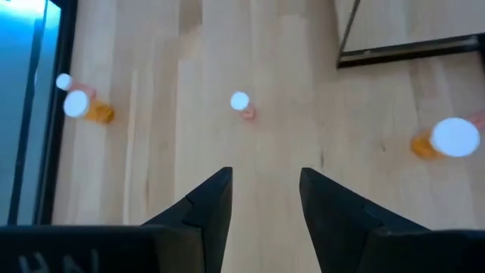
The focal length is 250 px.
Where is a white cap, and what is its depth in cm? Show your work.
Location: (455, 133)
Opposite edges: (455, 117), (455, 156)
Apparent span = 156 − 117 = 39 px
True span ≈ 4.5 cm
Depth = focal length × true span / apparent span = 250 × 4.5 / 39 = 28.8 cm
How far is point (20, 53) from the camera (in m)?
0.53
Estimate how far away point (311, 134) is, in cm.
37.8
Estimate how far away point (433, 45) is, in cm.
35.7
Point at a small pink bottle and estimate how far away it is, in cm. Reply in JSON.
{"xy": [241, 105], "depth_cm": 34.1}
